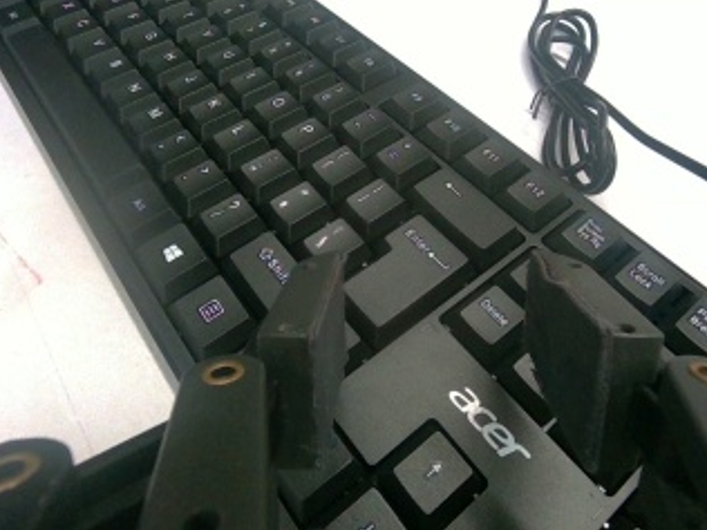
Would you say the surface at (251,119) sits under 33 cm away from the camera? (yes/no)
yes
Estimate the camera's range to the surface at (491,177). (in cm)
15.1 cm
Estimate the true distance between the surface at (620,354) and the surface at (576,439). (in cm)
1.8 cm
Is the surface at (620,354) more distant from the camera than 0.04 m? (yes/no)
yes
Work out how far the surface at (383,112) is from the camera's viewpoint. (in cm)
17.8 cm
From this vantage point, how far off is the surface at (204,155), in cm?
16.7 cm
